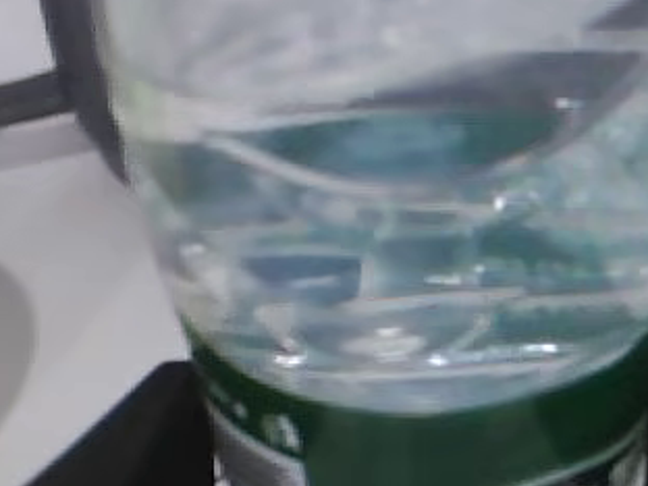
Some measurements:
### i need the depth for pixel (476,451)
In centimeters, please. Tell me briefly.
The scene depth at pixel (476,451) is 9.5 cm.

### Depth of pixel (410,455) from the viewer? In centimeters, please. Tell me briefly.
Looking through the camera, pixel (410,455) is about 9.5 cm away.

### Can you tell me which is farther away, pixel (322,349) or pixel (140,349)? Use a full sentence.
Of the pair pixel (322,349) and pixel (140,349), the one farther out is pixel (140,349).

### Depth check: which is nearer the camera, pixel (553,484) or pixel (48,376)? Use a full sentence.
For pixel (553,484) versus pixel (48,376), closer to the camera is pixel (553,484).

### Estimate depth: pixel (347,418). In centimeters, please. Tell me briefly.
The distance from the camera to pixel (347,418) is 9.4 cm.

